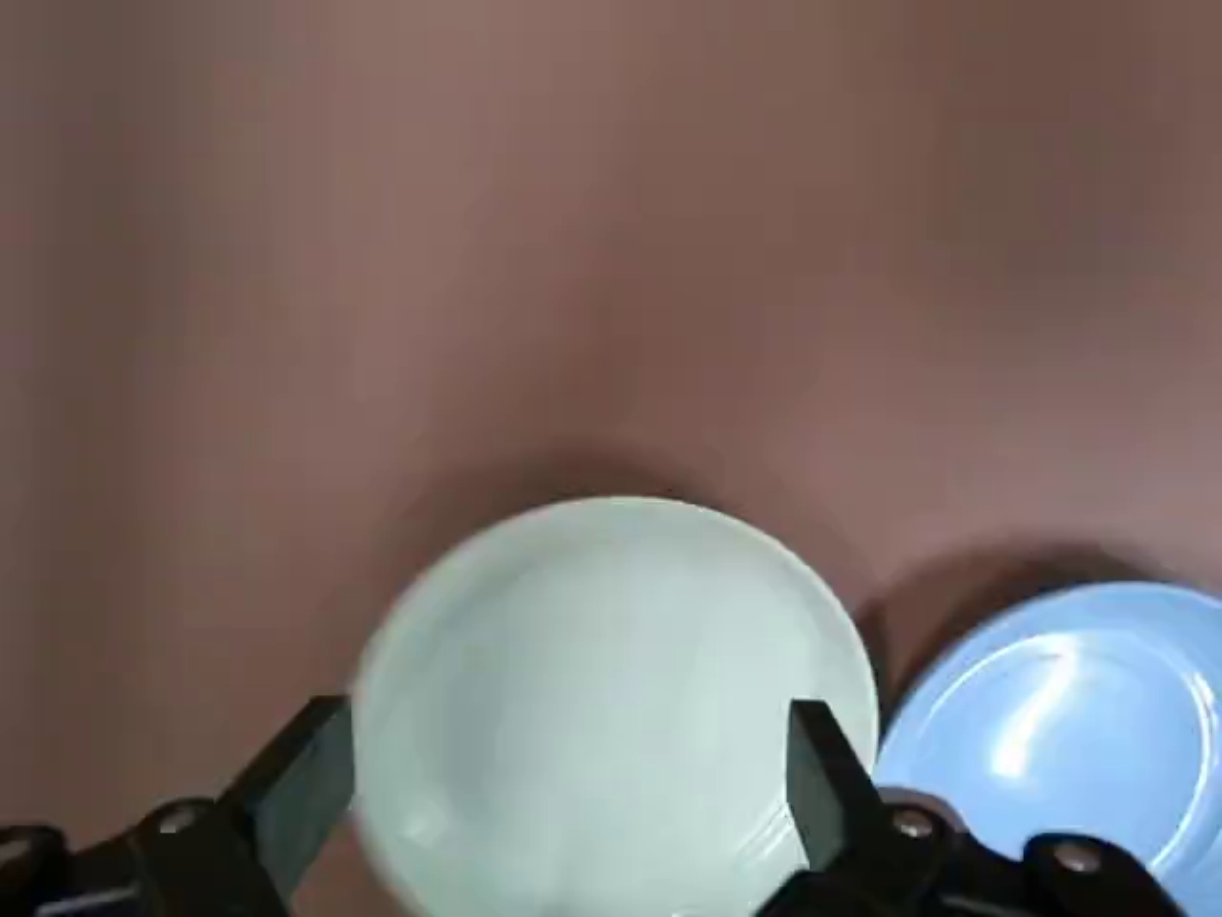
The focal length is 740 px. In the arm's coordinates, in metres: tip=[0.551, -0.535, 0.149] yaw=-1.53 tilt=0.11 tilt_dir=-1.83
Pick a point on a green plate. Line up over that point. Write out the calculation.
Green plate: pixel (611, 688)
Going straight down, the gripper lands at: (563, 546)
Offset right in the image ~ 0.018 m
Offset up in the image ~ -0.063 m
Image right, in the arm's axes = (cos(yaw), sin(yaw)) = (cos(-1.53), sin(-1.53)) = (0.041, -0.999)
Image up, in the arm's axes = (-sin(yaw), cos(yaw)) = (0.999, 0.041)
Move = offset right * image right + offset up * image up = 0.018 * (0.041, -0.999) + (-0.063) * (0.999, 0.041) = (-0.062, -0.021) m
Goal = tip + move = (0.551, -0.535) + (-0.062, -0.021) = (0.489, -0.556) m
Length of the move = sqrt((-0.062)**2 + (-0.021)**2) = 0.065 m
Lined up to begin with (within 0.02 m)? 0.065 >= 0.02, so no
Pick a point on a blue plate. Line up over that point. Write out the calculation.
Blue plate: pixel (1072, 707)
Going straight down, the gripper lands at: (563, 546)
Offset right in the image ~ 0.220 m
Offset up in the image ~ -0.080 m
Image right, in the arm's axes = (cos(yaw), sin(yaw)) = (cos(-1.53), sin(-1.53)) = (0.041, -0.999)
Image up, in the arm's axes = (-sin(yaw), cos(yaw)) = (0.999, 0.041)
Move = offset right * image right + offset up * image up = 0.220 * (0.041, -0.999) + (-0.080) * (0.999, 0.041) = (-0.071, -0.223) m
Goal = tip + move = (0.551, -0.535) + (-0.071, -0.223) = (0.480, -0.758) m
Length of the move = sqrt((-0.071)**2 + (-0.223)**2) = 0.234 m
Lined up to begin with (within 0.02 m)? 0.234 >= 0.02, so no
